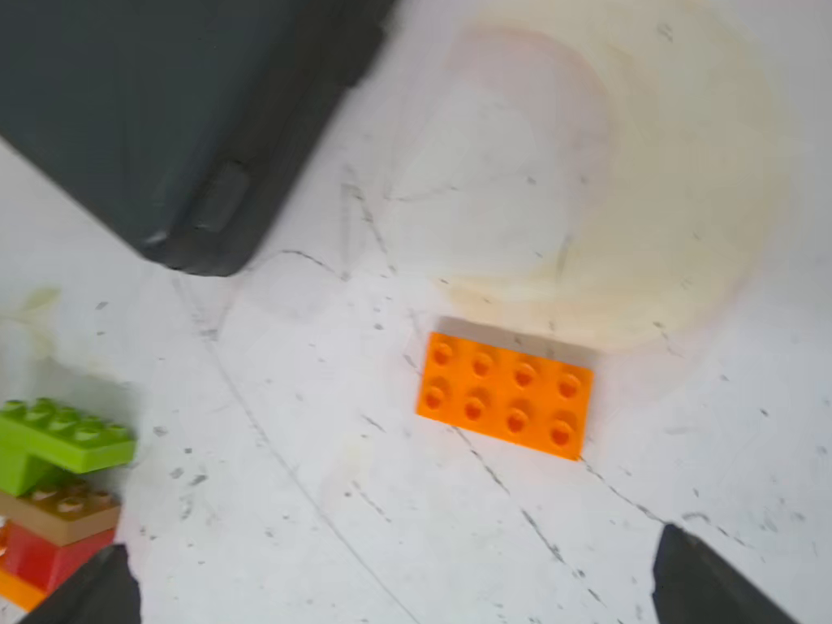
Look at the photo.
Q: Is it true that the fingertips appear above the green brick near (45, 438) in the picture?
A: no
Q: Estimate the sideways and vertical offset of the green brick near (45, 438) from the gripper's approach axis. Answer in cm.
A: left 15.7 centimeters, down 8.8 centimeters
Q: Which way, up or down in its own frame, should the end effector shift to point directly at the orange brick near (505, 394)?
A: down
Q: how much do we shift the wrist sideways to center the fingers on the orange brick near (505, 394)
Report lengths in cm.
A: right 4.2 centimeters
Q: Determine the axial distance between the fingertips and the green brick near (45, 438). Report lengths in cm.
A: around 12.2 centimeters
